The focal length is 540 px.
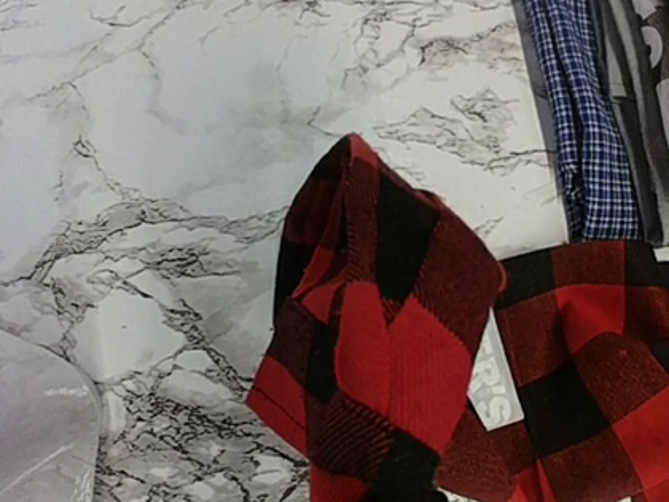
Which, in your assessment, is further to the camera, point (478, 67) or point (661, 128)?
point (478, 67)

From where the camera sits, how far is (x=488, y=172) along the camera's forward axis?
0.253 meters

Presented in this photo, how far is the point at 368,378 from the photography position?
9.4 centimetres

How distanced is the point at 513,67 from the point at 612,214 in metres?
0.092

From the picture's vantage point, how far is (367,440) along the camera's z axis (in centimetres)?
8.9

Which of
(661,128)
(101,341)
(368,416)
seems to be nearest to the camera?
(368,416)

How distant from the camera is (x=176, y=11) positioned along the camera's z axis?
0.846 ft

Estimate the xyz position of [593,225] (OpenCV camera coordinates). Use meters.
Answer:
(0.121, -0.012, 0.232)

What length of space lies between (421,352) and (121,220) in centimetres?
19.4

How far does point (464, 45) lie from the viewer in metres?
0.259

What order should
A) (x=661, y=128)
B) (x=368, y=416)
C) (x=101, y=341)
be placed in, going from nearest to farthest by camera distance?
(x=368, y=416), (x=661, y=128), (x=101, y=341)

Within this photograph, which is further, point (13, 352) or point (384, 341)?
point (13, 352)

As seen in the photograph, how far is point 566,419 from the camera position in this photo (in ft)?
0.701

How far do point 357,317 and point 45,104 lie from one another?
0.780 feet

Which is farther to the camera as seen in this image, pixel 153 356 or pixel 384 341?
pixel 153 356

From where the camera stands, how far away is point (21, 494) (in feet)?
0.727

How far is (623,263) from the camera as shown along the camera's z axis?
231 millimetres

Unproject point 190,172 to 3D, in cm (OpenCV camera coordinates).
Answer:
(-6.9, -3.7, 25.0)

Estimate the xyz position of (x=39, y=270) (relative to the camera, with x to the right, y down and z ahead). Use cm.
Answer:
(-14.9, 1.0, 24.4)

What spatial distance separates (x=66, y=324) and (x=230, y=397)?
0.089 meters

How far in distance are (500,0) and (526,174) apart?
10.0 centimetres

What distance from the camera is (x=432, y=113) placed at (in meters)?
0.255

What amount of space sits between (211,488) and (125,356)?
0.074 meters
